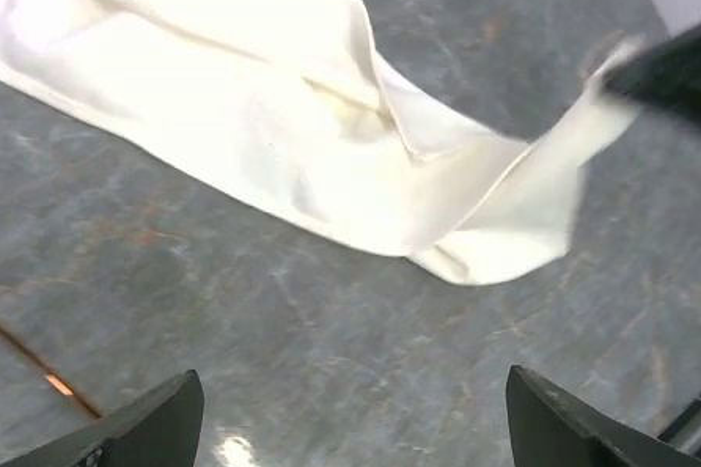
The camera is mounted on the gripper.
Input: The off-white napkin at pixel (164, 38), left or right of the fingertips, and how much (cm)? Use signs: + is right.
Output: -12.2
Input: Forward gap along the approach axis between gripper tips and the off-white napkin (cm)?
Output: 30.1
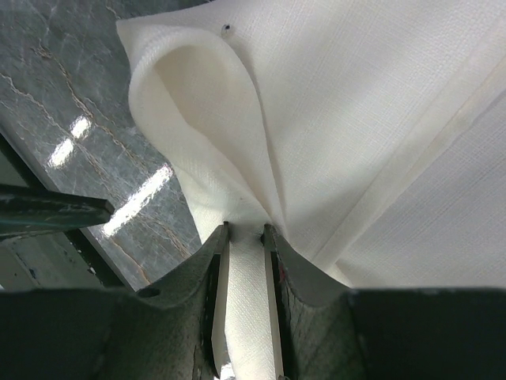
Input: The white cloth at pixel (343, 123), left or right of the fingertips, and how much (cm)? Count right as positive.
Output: +3.9
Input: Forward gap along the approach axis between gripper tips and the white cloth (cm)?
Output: 2.1
